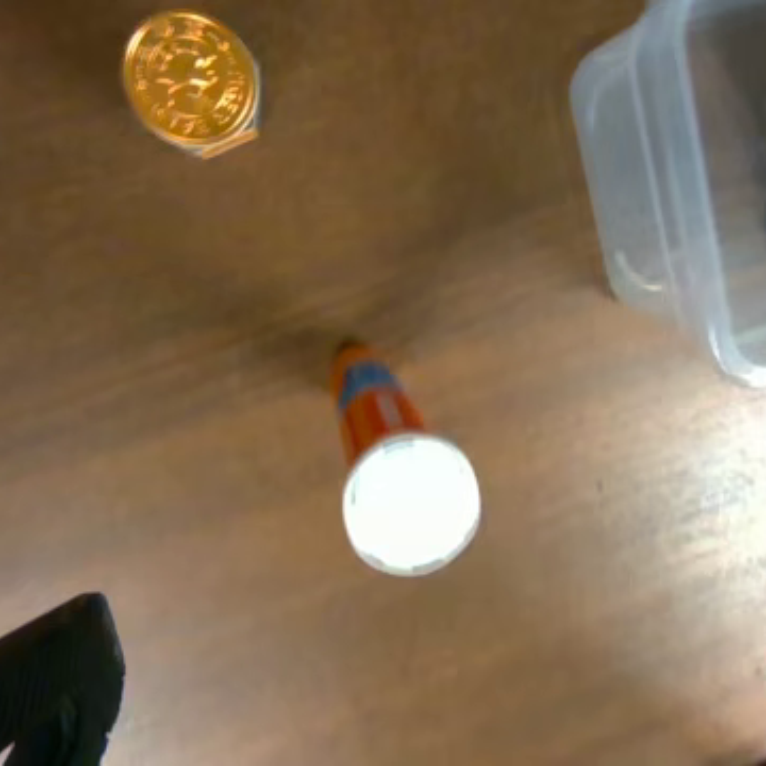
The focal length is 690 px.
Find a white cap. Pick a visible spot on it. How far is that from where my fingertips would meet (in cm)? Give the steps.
Where the fingertips would meet: at (452, 629), depth ≈ 9.5 cm
White cap: at (411, 492), depth ≈ 17.1 cm
Forward = object depth - fingertip depth = 17.1 - 9.5 = 7.6 cm
Right of the fingertips ≈ -1.1 cm
Down from the fingertips ≈ -0.7 cm
Straight-line distance = √(forward² + right² + down²) = √(7.6² + (-1.1)² + (-0.7)²) = 7.7 cm
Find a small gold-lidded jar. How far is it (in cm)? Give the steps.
Pixel: (190, 71)
Edge pixels: (124, 84), (258, 84)
Apparent size = 258 - 124 = 134 px
True size ≈ 4.0 cm
Depth = focal length · true size / apparent size = 690 · 4.0 / 134 = 20.6 cm
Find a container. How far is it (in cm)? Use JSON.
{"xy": [715, 128], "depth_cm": 31.0}
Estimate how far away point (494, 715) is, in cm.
35.9
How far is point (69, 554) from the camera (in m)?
0.29
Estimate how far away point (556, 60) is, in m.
0.29
